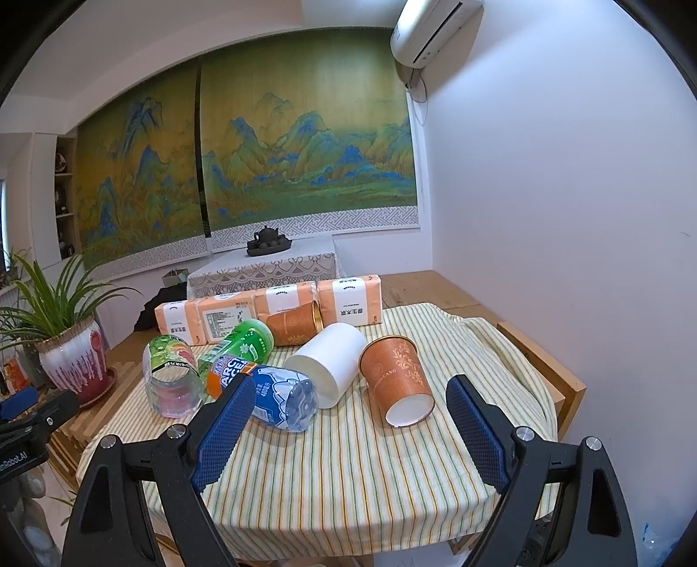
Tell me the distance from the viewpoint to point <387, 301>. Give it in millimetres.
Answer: 1445 millimetres
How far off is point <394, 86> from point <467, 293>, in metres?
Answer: 1.500 metres
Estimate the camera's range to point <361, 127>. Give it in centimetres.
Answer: 152.3 centimetres
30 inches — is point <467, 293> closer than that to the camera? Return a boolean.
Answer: False
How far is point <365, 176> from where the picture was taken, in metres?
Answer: 1.652 metres
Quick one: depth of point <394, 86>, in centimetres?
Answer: 141.6 centimetres
